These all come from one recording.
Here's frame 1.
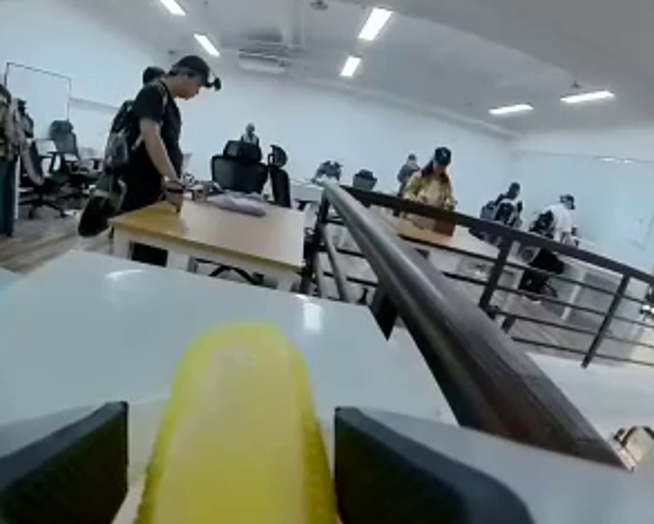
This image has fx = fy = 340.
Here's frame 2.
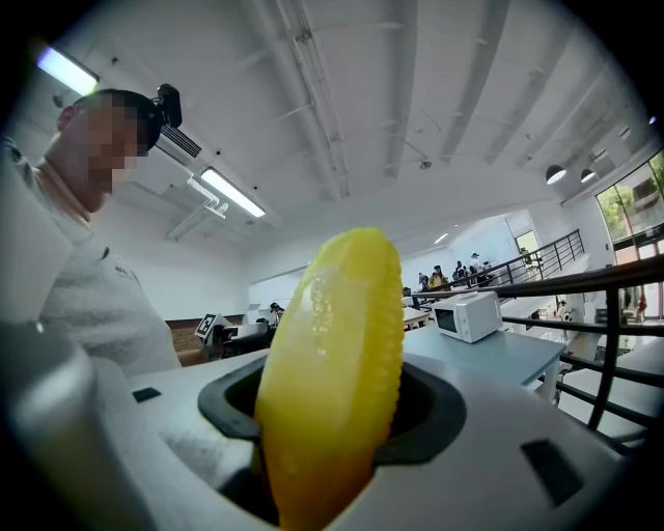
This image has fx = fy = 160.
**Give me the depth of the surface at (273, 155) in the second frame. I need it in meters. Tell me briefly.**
Looks like 1.93 meters.

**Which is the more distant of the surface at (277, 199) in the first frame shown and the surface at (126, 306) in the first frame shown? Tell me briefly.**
My answer is the surface at (277, 199) in the first frame shown.

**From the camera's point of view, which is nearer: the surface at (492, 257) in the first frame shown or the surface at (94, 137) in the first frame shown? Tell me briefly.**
The surface at (492, 257) in the first frame shown is closest.

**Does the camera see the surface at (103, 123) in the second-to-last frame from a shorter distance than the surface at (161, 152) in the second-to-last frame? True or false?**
False

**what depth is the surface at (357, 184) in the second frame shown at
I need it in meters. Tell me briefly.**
3.20 meters from the camera.

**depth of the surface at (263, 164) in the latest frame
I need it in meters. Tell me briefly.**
About 2.01 meters from the camera.

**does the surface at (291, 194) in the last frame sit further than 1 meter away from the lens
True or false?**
True

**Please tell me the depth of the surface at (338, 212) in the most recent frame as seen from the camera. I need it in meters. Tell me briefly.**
That's 3.28 meters.

